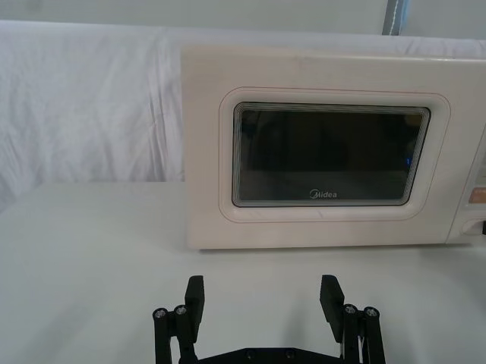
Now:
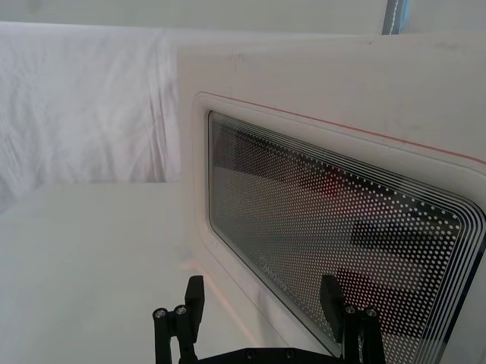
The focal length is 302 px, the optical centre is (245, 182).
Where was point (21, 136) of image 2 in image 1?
[21, 135]
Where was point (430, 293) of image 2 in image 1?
moved
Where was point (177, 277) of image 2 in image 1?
[178, 276]
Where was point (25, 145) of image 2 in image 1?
[25, 144]
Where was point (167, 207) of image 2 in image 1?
[167, 206]
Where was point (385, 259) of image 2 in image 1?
moved
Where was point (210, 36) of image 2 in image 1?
[210, 34]
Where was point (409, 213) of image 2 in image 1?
moved
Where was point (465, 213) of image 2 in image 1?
moved
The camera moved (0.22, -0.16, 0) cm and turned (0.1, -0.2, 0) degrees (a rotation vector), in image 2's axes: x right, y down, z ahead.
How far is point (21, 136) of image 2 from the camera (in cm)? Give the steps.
Same point in image 1: (21, 135)
Lens distortion: small
With the camera's turn undone = (21, 135) rotated by (-0.1, 0.2, 0) degrees = (23, 136)
Shift in x = 23 - 21 = 2 px, too small to triangulate
Depth ≈ 62.9 cm
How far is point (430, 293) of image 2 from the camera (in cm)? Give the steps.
Same point in image 1: it moved, so can't triangulate
Depth ≈ 13.2 cm
